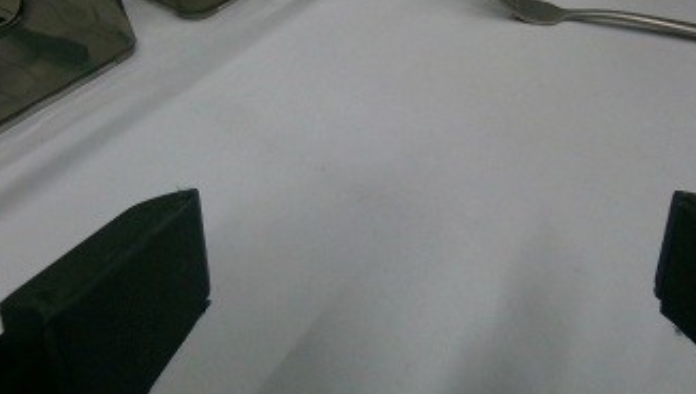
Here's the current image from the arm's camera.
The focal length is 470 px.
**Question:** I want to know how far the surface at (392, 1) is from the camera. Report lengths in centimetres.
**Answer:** 23.0 centimetres

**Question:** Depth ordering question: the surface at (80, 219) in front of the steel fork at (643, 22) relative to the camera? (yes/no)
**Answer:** Yes

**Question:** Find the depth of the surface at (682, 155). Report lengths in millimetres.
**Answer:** 172 millimetres

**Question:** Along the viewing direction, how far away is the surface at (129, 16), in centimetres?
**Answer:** 21.4 centimetres

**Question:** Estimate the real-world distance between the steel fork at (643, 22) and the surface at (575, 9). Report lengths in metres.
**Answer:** 0.035 metres

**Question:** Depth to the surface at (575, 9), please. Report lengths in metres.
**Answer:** 0.227 metres

